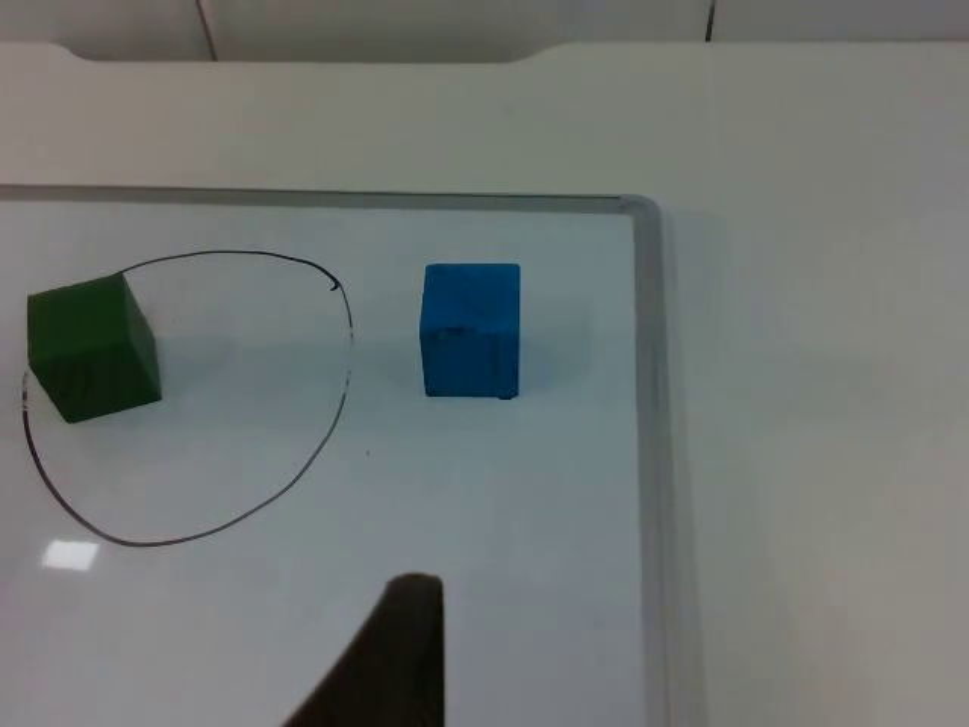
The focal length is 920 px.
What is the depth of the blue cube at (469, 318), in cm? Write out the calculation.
True size ≈ 6.8 cm
Edge pixels: (468, 395), (471, 263)
Apparent size = √((471 − 468)² + (395 − 263)²) = 132 px
Distance from the camera = focal length × true size / apparent size = 920 × 6.8 / 132 = 47.4 cm
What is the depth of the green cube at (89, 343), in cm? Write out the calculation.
True size ≈ 6.7 cm
Edge pixels: (75, 285), (107, 413)
Apparent size = √((107 − 75)² + (413 − 285)²) = 132 px
Distance from the camera = focal length × true size / apparent size = 920 × 6.7 / 132 = 46.7 cm
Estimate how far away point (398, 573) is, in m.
0.419
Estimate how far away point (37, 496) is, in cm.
45.7
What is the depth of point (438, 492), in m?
0.447
